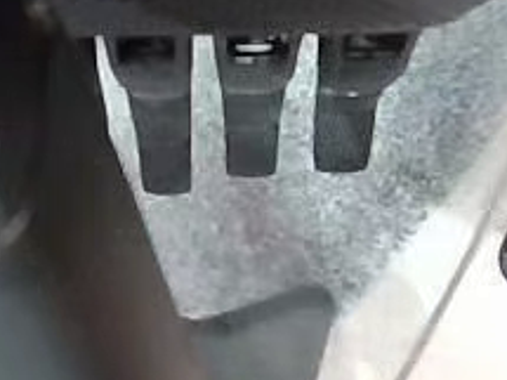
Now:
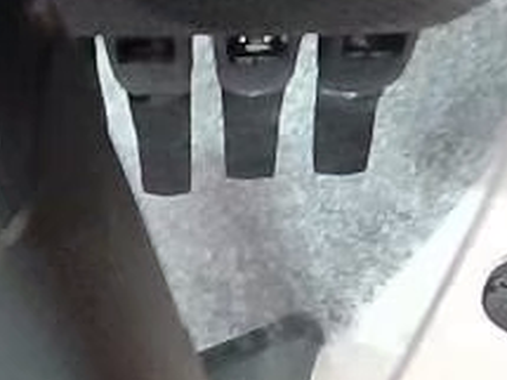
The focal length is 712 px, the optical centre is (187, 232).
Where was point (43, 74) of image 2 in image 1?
on the gripper
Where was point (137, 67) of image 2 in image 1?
on the gripper
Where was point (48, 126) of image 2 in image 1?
on the gripper
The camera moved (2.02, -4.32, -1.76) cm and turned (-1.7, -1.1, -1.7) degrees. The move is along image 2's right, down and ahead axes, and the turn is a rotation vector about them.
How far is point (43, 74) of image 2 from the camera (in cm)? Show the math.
In image 1: it moves with the camera, so can't triangulate
Estimated depth ~ 6.0 cm
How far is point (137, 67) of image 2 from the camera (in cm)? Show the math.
In image 1: it moves with the camera, so can't triangulate
Estimated depth ~ 12.2 cm
